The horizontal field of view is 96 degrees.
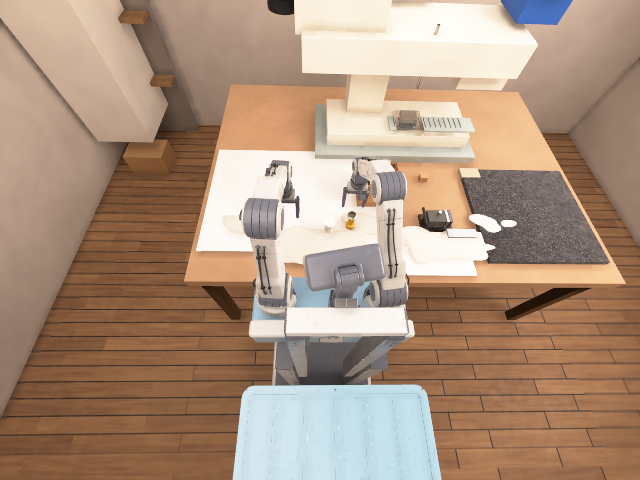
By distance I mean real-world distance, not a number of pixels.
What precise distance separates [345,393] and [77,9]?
7.752 ft

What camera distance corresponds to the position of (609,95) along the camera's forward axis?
2654mm

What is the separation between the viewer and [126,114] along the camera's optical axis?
216.5cm

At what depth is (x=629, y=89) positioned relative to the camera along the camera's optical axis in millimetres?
2488

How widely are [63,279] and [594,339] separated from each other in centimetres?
378.0

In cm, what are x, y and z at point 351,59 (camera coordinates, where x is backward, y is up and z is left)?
(-136.0, 84.6, -14.8)

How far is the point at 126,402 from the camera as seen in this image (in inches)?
68.33

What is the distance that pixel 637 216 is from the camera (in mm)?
2417

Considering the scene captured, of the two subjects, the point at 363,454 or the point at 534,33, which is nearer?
the point at 363,454

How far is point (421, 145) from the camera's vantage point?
5.700ft

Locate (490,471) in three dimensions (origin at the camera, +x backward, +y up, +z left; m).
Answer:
(-1.629, -1.300, -0.958)

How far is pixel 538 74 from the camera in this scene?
253.5 cm

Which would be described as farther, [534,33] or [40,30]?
[534,33]

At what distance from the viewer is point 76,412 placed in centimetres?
170.2

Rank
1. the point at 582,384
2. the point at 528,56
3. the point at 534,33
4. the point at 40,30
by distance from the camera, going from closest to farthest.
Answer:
the point at 528,56
the point at 40,30
the point at 582,384
the point at 534,33

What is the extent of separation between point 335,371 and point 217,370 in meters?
0.76

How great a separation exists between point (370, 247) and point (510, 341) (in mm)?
2000

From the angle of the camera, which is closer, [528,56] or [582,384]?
[528,56]

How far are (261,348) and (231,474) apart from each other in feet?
2.17

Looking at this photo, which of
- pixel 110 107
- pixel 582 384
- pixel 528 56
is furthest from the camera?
pixel 110 107

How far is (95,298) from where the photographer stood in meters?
2.04

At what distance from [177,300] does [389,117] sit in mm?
1861

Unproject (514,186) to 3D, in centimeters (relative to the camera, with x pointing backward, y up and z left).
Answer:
(-164.6, 30.4, -110.4)
